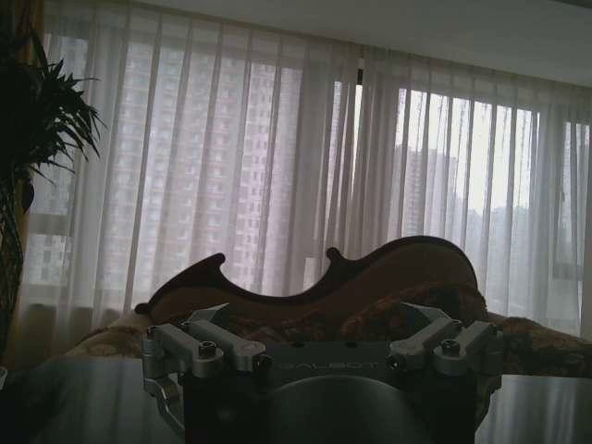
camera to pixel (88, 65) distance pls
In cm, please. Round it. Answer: Depth: 213 centimetres.
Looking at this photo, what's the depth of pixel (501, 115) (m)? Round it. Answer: The depth is 2.59 metres.
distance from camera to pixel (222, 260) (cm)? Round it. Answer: Looks like 168 centimetres.
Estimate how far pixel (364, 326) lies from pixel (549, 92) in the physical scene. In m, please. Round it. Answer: Looks like 2.42 metres.
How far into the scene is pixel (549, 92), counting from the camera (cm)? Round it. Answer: The depth is 266 centimetres.
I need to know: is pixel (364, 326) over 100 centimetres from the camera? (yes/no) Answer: Yes.
